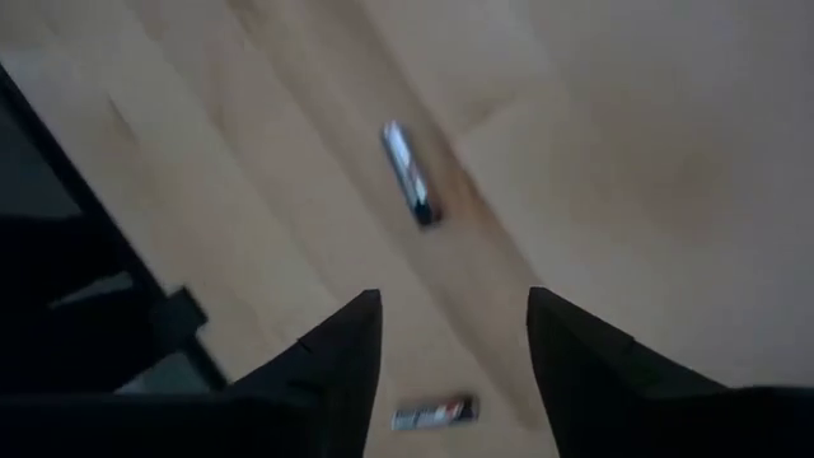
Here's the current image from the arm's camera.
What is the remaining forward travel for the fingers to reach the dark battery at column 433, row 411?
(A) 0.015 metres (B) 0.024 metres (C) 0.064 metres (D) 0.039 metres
C
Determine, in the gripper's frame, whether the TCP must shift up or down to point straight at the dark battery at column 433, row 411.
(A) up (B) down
B
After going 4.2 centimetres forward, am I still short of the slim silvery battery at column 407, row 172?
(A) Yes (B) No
A
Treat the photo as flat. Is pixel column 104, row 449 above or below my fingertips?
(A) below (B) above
A
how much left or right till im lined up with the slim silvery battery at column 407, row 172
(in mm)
Left: 12 millimetres.
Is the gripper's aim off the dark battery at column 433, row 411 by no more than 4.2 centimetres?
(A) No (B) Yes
A
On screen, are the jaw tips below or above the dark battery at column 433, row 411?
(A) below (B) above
B
